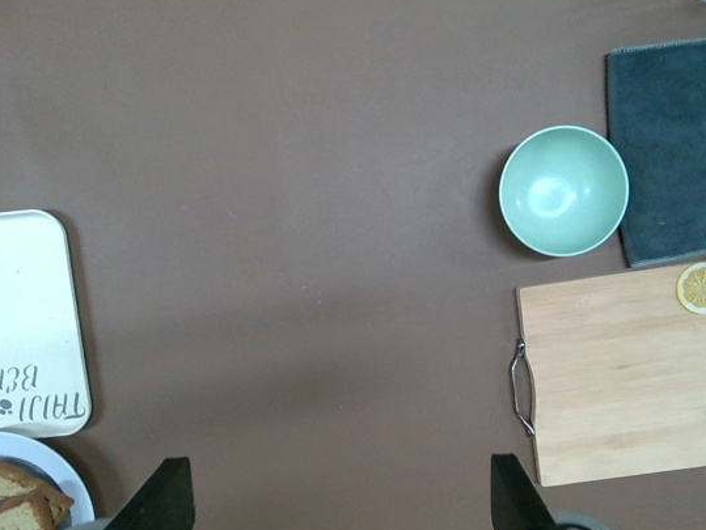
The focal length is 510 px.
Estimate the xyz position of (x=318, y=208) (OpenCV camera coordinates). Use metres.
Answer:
(-0.038, -0.064, 0.582)

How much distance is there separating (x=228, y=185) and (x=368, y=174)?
0.160m

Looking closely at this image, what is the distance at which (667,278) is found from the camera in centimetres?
55.2

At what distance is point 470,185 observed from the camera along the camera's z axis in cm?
57.0

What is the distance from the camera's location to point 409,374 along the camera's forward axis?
58.6 cm

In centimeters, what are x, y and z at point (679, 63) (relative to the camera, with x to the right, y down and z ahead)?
(36.0, -22.3, 54.4)

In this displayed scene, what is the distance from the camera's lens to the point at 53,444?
2.027ft

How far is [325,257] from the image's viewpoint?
58.4 cm

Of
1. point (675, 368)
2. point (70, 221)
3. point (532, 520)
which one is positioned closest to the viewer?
point (532, 520)

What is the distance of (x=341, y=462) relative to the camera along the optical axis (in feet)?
1.958

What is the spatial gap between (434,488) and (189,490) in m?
0.509

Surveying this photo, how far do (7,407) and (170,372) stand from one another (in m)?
0.204

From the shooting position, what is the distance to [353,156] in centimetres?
57.6

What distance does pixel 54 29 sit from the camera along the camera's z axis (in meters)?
0.587

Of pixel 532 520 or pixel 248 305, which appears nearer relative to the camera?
pixel 532 520

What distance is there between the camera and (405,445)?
1.938 feet

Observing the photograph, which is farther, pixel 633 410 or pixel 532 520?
pixel 633 410

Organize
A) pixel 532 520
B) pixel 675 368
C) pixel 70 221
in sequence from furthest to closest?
pixel 70 221
pixel 675 368
pixel 532 520

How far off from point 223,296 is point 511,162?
1.162ft

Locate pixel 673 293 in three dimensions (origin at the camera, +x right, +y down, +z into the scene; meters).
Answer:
(0.363, 0.033, 0.552)

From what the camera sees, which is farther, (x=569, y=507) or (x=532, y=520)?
(x=569, y=507)

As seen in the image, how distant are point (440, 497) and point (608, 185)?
1.329ft

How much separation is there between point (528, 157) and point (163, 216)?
41.4 centimetres
